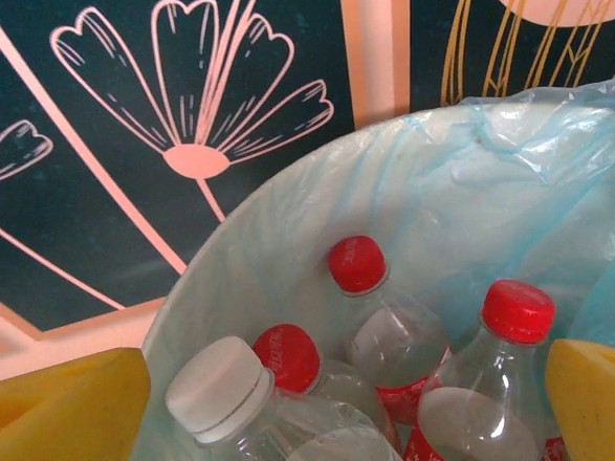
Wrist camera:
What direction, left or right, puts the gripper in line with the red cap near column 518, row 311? Confirmed: right.
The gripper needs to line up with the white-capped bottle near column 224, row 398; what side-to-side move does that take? 1.4 in to the left to line up with the white-capped bottle near column 224, row 398.
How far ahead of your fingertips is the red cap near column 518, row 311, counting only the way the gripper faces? 2.6 in in the pointing direction.
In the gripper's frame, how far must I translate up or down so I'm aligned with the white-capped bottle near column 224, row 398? The TCP, moving up or down in the gripper's own frame to center on the white-capped bottle near column 224, row 398, needs to go 1.5 in down.
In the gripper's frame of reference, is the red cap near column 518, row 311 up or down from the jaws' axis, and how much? The up/down move of the end effector in its own frame that lines it up with the red cap near column 518, row 311 is 1.6 in down.
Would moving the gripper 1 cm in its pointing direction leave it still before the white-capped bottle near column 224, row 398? yes
